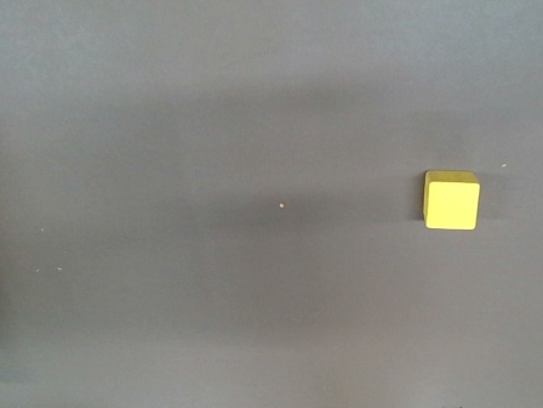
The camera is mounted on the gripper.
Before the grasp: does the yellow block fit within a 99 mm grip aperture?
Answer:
Yes
